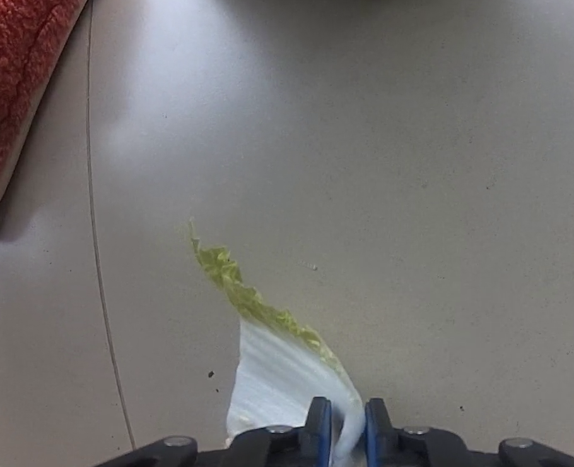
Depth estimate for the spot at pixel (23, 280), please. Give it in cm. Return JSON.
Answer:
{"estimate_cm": 25.4}
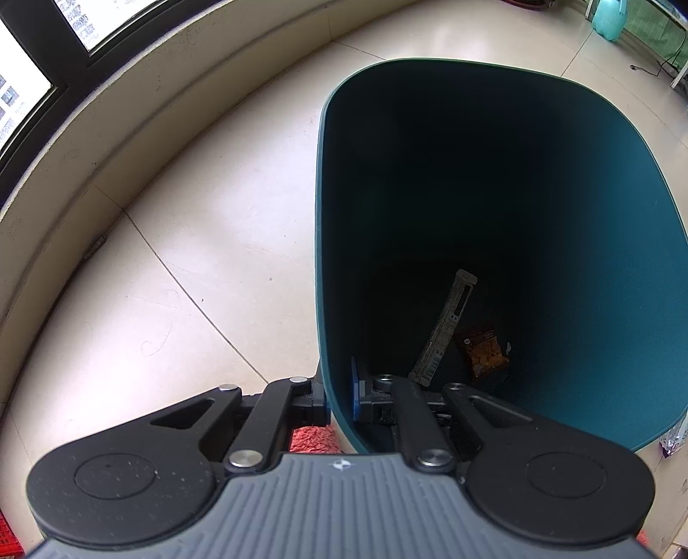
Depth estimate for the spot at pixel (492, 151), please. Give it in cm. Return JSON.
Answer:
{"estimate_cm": 21.2}
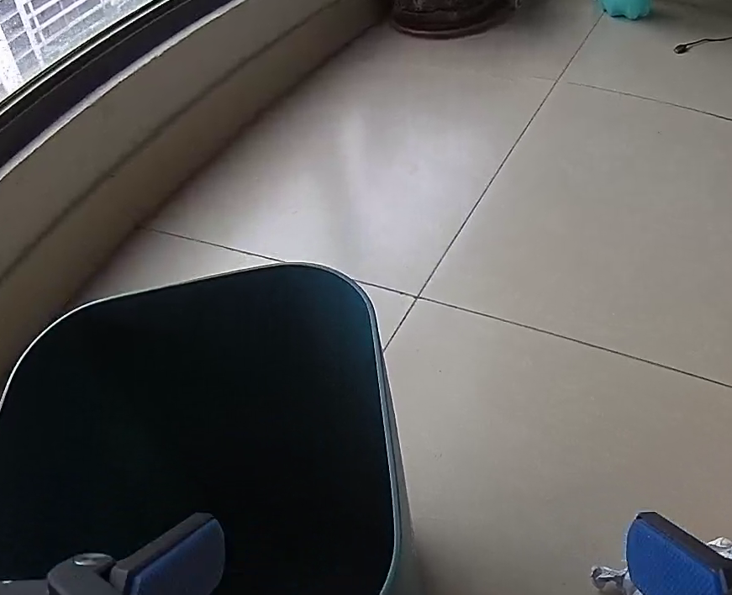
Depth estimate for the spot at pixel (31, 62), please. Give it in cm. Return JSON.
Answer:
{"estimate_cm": 77.1}
